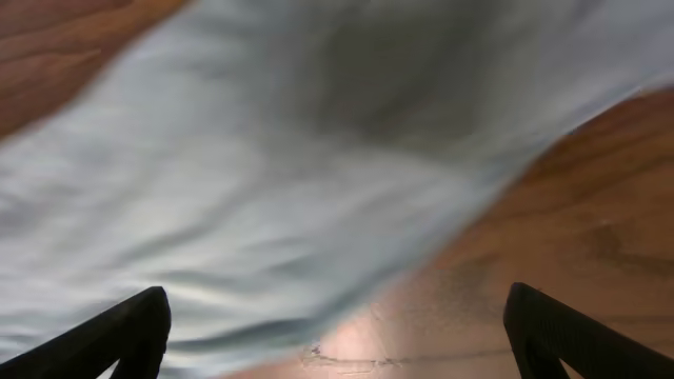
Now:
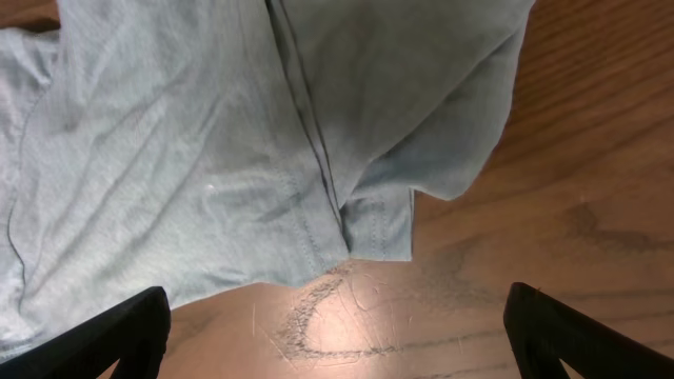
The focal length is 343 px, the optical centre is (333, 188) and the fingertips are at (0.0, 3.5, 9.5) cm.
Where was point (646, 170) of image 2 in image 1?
[670, 195]
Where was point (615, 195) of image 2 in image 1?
[639, 219]
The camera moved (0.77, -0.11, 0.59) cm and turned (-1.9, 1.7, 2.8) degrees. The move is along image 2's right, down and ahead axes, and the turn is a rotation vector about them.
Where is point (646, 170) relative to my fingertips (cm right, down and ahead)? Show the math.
In image 1: (670, 195)
Lens distortion: small
Corrected for the turn = (670, 195) rotated by (1.9, -1.7, -2.8) degrees = (650, 168)
Shift in x = 650 - 646 = 4 px, too small to triangulate
Estimated depth: about 16.9 cm
Right of the camera: about 15.6 cm
Down from the camera: about -0.9 cm
Offset = (right, down, depth) - fingertips = (15.6, -0.9, 16.9) - (0.0, 3.5, 9.5) = (15.6, -4.4, 7.4) cm
Is that point where the fingertips would close? no
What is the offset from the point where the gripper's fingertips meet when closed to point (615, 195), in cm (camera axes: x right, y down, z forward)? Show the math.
In image 1: (639, 219)
Lens distortion: small
Corrected for the turn = (639, 219) rotated by (1.9, -1.7, -2.8) degrees = (622, 193)
Shift in x = 622 - 615 = 7 px, too small to triangulate
Estimated depth: about 17.3 cm
Right of the camera: about 14.4 cm
Down from the camera: about 0.4 cm
Offset = (right, down, depth) - fingertips = (14.4, 0.4, 17.3) - (0.0, 3.5, 9.5) = (14.4, -3.1, 7.8) cm
Is that point where the fingertips would close? no
